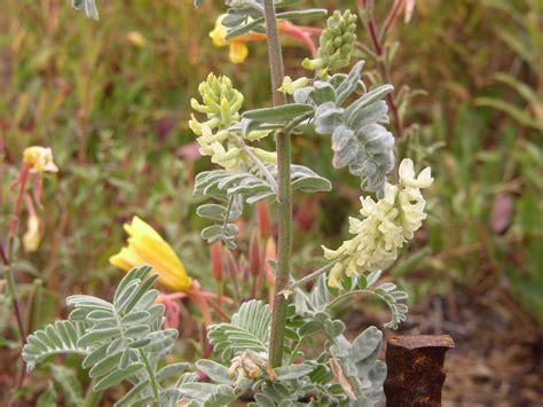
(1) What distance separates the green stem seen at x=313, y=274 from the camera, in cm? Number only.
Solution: 47.3
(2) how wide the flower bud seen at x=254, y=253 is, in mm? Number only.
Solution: 6
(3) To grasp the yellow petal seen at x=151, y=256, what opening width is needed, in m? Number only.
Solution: 0.022
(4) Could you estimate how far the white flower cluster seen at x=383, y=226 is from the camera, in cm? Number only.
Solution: 44.8
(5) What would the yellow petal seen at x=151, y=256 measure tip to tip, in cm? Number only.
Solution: 4.0
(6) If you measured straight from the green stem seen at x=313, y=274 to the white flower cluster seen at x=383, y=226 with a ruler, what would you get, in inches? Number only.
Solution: 1.5
